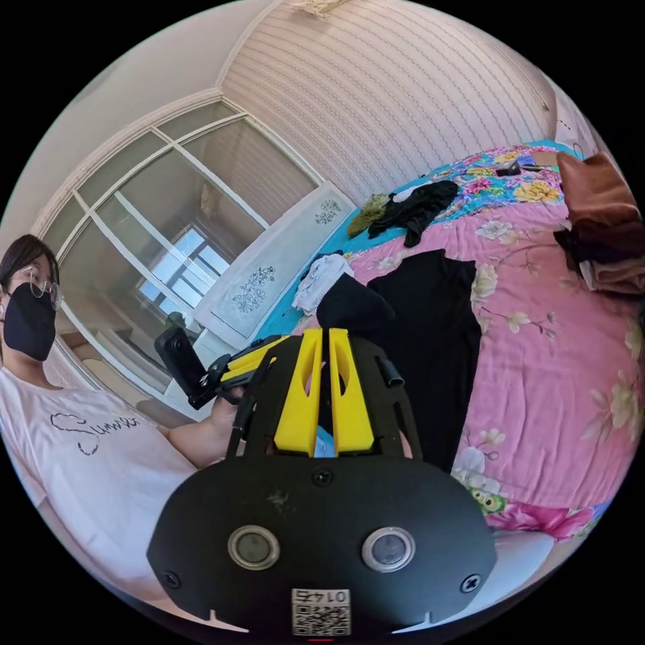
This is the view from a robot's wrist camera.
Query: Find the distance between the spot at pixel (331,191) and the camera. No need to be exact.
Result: about 58 inches
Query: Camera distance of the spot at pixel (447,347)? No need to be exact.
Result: about 12 inches
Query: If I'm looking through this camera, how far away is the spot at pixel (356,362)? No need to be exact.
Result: about 4 inches
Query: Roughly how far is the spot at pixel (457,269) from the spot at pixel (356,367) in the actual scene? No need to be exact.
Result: about 17 inches
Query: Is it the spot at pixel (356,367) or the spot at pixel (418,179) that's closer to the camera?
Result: the spot at pixel (356,367)
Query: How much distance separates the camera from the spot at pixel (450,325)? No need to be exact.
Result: about 12 inches
